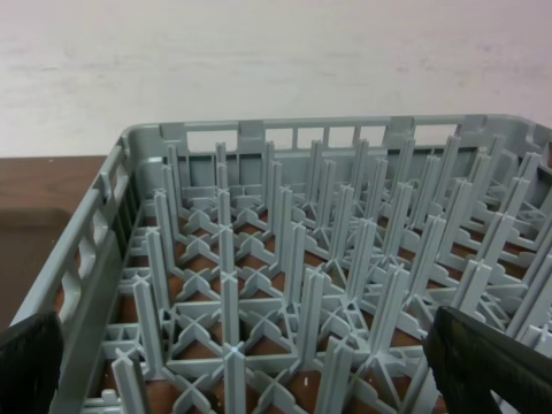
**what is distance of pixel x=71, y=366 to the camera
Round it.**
0.21 m.

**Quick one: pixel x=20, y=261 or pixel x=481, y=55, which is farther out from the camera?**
Pixel x=481, y=55.

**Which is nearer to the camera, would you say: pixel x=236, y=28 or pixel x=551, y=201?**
Pixel x=551, y=201.

